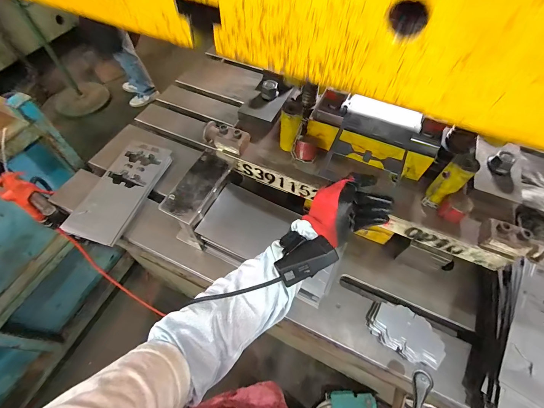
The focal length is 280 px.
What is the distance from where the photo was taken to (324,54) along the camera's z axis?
0.197m

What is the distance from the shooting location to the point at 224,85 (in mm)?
931

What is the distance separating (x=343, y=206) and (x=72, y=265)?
1200 millimetres

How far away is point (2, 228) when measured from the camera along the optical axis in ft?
2.803

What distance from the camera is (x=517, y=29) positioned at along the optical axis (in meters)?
0.143

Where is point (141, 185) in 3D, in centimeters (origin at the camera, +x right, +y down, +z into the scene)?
(-31.3, -4.4, 66.4)

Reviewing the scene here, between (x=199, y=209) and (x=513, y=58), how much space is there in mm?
450

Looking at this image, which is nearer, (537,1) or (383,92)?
(537,1)

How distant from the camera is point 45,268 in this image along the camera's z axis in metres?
1.013

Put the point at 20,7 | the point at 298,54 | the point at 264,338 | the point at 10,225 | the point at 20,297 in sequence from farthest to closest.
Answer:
the point at 20,7, the point at 264,338, the point at 20,297, the point at 10,225, the point at 298,54

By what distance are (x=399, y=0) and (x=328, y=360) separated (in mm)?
1132

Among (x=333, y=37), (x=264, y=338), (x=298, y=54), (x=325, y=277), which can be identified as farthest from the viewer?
(x=264, y=338)

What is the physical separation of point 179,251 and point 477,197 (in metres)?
0.650

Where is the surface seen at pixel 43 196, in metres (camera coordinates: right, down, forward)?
(-0.570, -0.019, 0.690)

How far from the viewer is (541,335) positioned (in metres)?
0.460

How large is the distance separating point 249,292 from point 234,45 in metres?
0.261

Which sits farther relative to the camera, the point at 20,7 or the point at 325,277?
the point at 20,7

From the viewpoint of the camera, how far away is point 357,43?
0.182 meters

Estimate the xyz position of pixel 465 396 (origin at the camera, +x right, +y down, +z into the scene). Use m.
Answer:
(0.325, 0.324, 0.465)

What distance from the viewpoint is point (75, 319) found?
130.7 centimetres

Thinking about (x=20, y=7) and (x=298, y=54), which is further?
(x=20, y=7)

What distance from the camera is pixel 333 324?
0.523 m

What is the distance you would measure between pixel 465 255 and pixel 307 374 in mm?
1060
